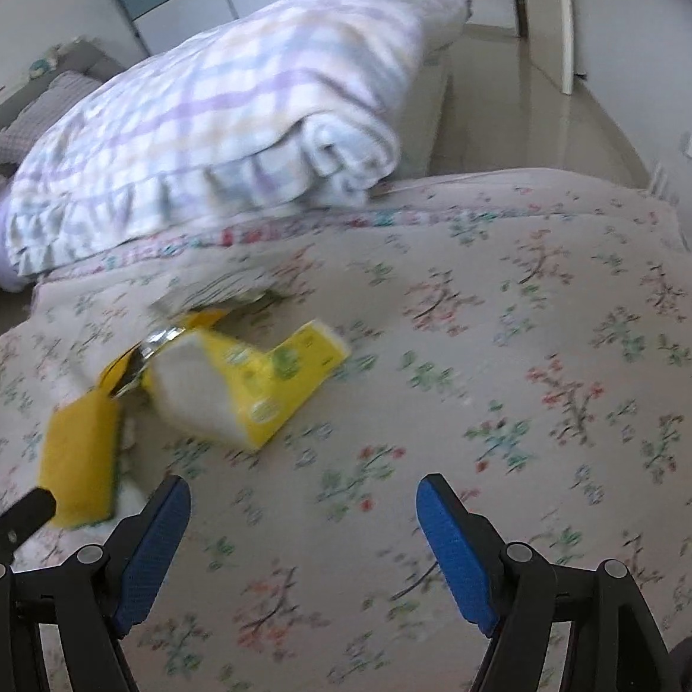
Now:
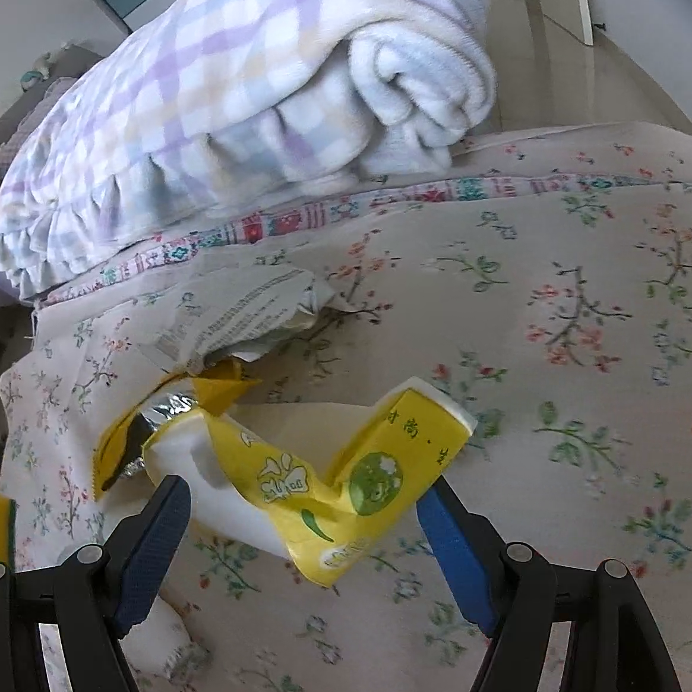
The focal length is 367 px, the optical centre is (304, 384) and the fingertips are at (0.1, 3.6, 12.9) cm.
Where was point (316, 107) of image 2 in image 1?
[279, 159]
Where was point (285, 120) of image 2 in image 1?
[259, 165]
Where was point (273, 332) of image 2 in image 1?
[232, 300]
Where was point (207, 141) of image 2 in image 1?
[206, 171]
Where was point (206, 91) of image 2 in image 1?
[210, 136]
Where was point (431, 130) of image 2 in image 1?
[352, 179]
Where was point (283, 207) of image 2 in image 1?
[252, 223]
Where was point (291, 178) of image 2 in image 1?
[258, 204]
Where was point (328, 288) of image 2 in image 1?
[273, 278]
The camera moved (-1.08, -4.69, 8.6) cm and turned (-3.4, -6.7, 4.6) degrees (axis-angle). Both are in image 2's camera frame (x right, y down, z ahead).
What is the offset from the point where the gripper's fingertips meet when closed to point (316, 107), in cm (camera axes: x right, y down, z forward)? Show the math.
In image 1: (279, 159)
Lens distortion: too large to triangulate
Depth ~ 14.1 cm
Right of the camera ~ 0.6 cm
Down from the camera ~ -13.5 cm
Offset = (right, down, depth) - fingertips = (0.6, -13.5, 14.1) - (0.1, 3.6, 12.9) = (0.5, -17.1, 1.2) cm
Between the fingers? no
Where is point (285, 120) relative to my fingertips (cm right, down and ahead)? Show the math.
In image 1: (259, 165)
Lens distortion: too large to triangulate
Depth ~ 15.4 cm
Right of the camera ~ -1.0 cm
Down from the camera ~ -13.7 cm
Offset = (right, down, depth) - fingertips = (-1.0, -13.7, 15.4) - (0.1, 3.6, 12.9) = (-1.1, -17.3, 2.5) cm
Between the fingers? no
